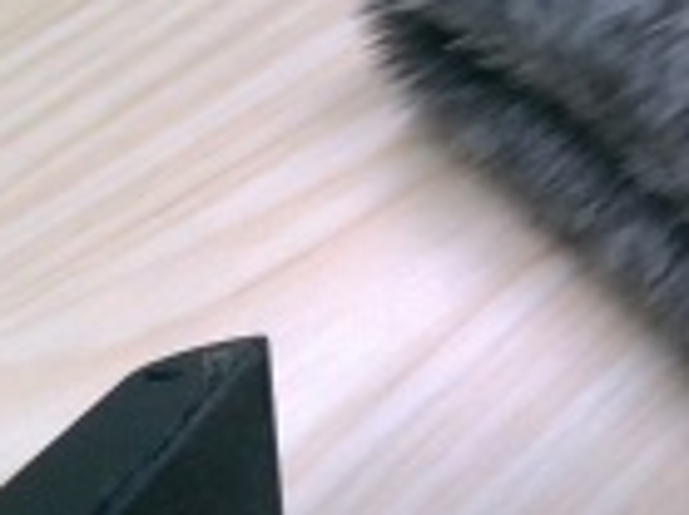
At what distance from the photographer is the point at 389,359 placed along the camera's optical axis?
0.152 meters

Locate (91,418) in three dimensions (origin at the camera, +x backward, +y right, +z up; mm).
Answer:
(-87, -19, -12)

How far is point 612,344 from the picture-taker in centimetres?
14.6

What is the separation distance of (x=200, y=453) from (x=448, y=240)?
82 millimetres

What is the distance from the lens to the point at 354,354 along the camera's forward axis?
0.504 ft

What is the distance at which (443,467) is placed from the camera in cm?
14.1

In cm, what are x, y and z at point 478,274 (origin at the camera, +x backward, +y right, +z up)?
(-15.7, 2.0, -0.3)

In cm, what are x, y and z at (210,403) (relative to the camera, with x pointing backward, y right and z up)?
(-8.8, -1.0, -1.2)

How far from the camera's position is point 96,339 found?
0.536 ft

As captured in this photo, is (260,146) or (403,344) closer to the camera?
(403,344)

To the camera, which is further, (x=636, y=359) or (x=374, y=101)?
(x=374, y=101)

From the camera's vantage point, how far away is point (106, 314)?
0.165m

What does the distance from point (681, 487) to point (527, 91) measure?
0.201 feet

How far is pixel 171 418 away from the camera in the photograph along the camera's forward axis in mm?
85

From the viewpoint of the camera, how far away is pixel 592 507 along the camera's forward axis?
133mm

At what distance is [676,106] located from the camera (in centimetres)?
13.4

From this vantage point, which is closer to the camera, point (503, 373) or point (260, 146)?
point (503, 373)

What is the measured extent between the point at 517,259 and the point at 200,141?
0.056 m

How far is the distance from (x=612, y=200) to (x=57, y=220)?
3.33 inches

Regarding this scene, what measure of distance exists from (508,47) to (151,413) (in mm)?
84

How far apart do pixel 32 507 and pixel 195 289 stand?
0.091 meters
